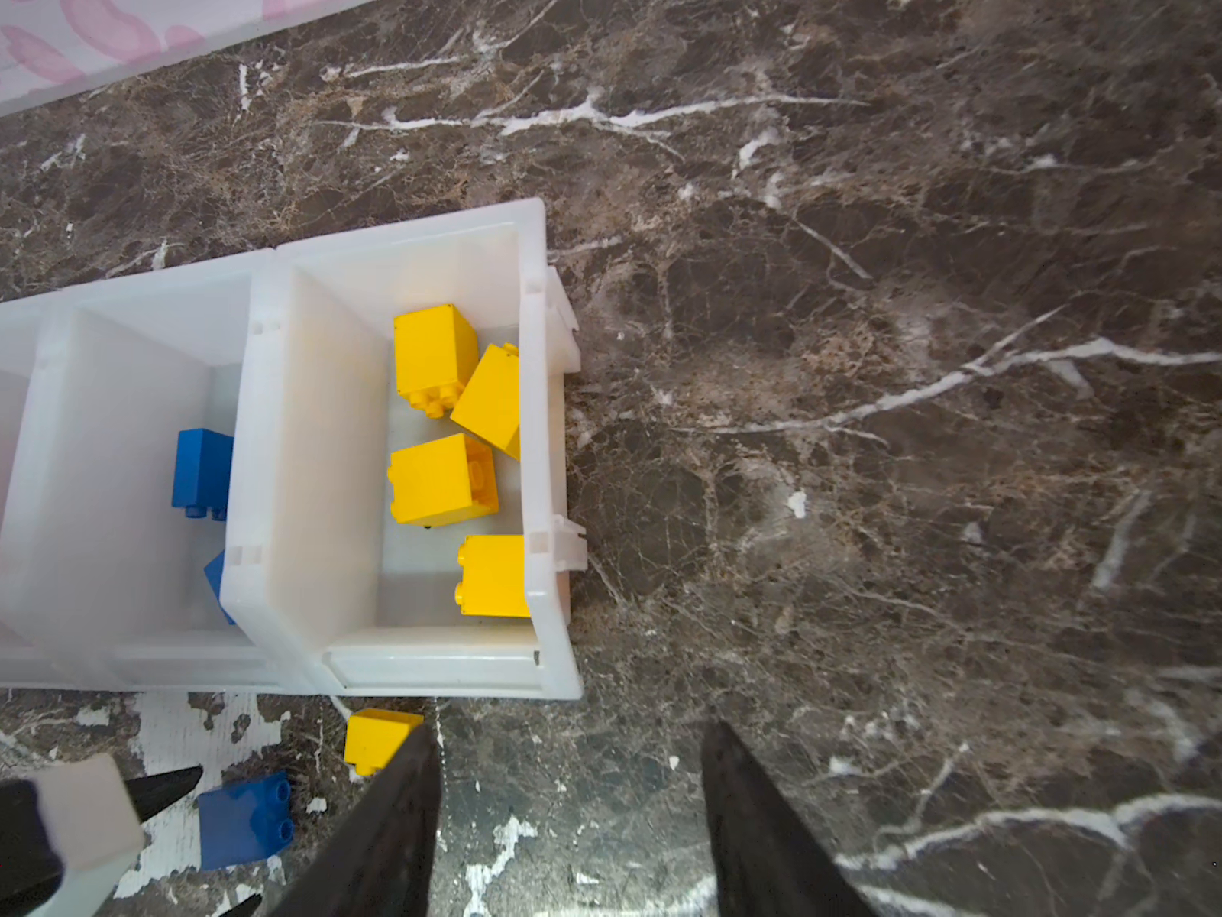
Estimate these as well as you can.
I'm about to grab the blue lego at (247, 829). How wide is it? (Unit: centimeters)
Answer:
4.2 cm
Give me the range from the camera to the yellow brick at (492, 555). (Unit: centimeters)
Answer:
22.3 cm
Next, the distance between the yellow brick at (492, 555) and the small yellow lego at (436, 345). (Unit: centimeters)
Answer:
9.8 cm
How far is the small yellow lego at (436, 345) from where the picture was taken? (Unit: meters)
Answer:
0.249 m
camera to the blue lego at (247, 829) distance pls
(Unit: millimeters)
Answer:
244 mm
